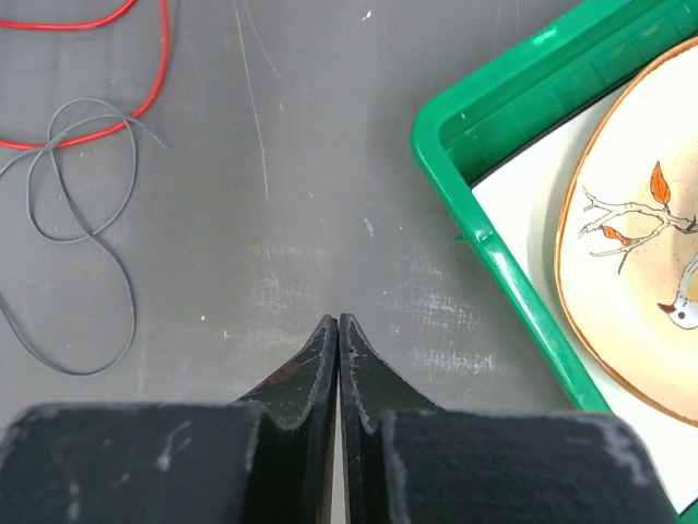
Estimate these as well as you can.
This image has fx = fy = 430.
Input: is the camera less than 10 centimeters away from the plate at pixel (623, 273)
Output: No.
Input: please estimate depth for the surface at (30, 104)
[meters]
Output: 0.247 meters.
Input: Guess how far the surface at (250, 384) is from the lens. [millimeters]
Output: 254 millimeters.
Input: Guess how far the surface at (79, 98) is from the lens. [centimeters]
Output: 24.6 centimeters.
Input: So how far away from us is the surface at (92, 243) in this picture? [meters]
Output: 0.251 meters.
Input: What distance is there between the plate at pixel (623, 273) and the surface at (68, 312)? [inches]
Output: 12.4 inches.
